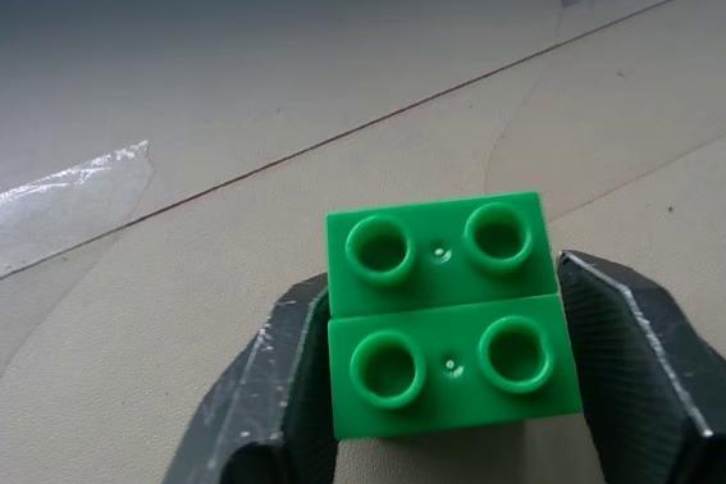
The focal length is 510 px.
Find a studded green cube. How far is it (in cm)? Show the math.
Location: (448, 336)
Opposite edges: (329, 328), (559, 303)
Apparent size = sqrt((559 - 329)^2 + (328 - 303)^2) = 231 px
Physical size ≈ 3.6 cm
Distance = focal length * physical size / apparent size = 510 * 3.6 / 231 = 7.9 cm
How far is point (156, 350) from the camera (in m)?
0.108
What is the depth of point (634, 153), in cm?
13.5
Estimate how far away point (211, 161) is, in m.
0.130
